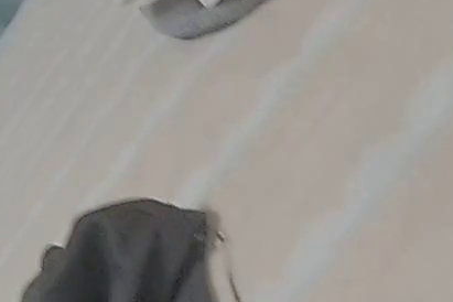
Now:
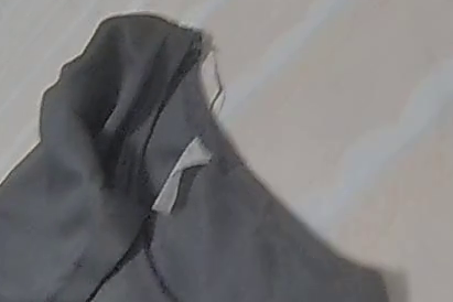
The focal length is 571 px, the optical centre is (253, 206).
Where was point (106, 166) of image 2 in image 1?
out of view
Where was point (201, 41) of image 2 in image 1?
[205, 228]
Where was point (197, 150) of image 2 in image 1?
out of view
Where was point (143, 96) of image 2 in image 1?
out of view
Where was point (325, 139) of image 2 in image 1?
out of view
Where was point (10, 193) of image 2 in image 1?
out of view
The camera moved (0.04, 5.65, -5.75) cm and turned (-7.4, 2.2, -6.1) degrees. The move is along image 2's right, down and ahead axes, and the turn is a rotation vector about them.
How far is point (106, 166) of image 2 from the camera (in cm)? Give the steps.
Match in image 1: out of view, so can't triangulate
Depth ≈ 24.6 cm
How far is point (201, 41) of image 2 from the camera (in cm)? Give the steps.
Match in image 1: (205, 228)
Lens distortion: small
Without the rotation = (205, 228) rotated by (7.4, -2.2, 6.1) degrees = (184, 148)
Parallax in y = 148 - 41 = 107 px
Pixels from centre = 148 - 206 = -58 px
Depth = (focal length × move down - pixels from centre × move ahead) / parallax = (571 × 5.65 - (-58) × (-5.75)) / 107 = (3226.15 - 333.5) / 107 = 2892.65 / 107 = 27.0 cm
